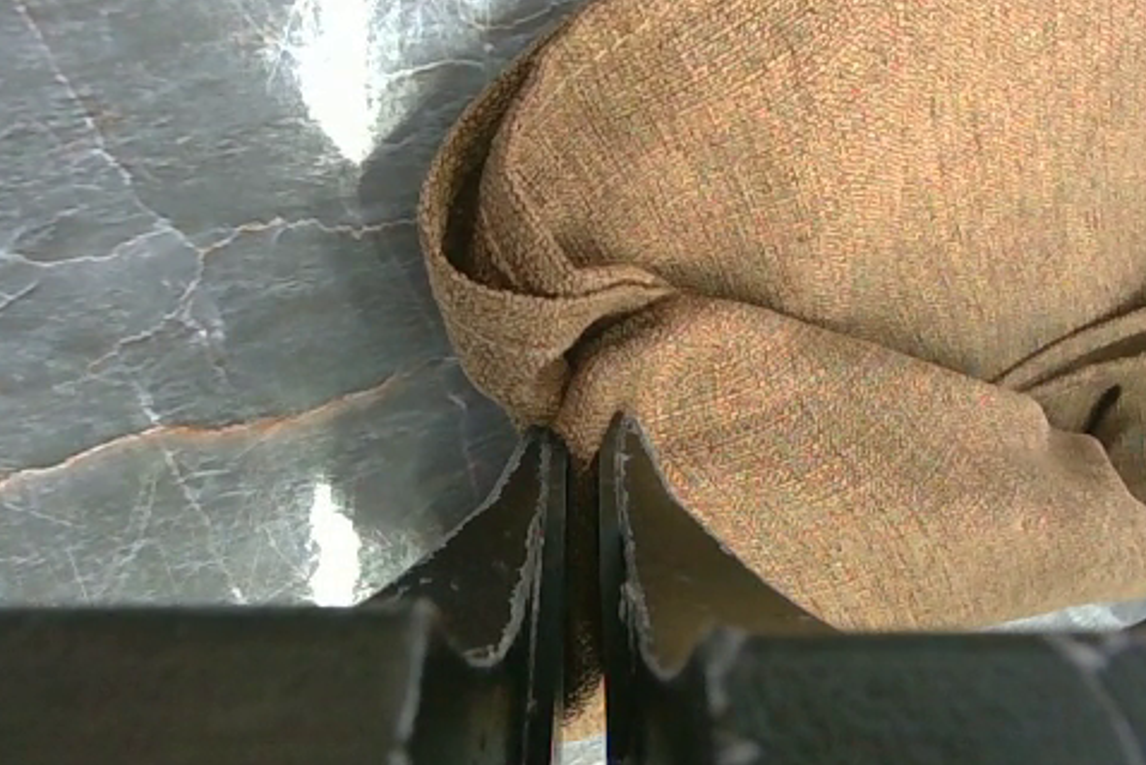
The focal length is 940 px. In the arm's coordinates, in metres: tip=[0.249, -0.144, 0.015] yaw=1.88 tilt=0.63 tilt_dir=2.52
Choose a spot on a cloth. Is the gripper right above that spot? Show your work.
Cloth: pixel (909, 188)
Spot straight below the gripper: (559, 413)
Error right in the image ≈ 0.073 m
Error up in the image ≈ 0.025 m
Image right, in the arm's axes = (cos(yaw), sin(yaw)) = (cos(1.88), sin(1.88)) = (-0.304, 0.953)
Image up, in the arm's axes = (-sin(yaw), cos(yaw)) = (-0.953, -0.304)
Move = error right · image right + error up · image up = 0.073 · (-0.304, 0.953) + 0.025 · (-0.953, -0.304) = (-0.046, 0.062) m
Target = tip + move = (0.249, -0.144) + (-0.046, 0.062) = (0.203, -0.082) m
Length of the move = √((-0.046)² + 0.062²) = 0.077 m
Lined up (within 0.02 m)? 0.077 ≥ 0.02, so no
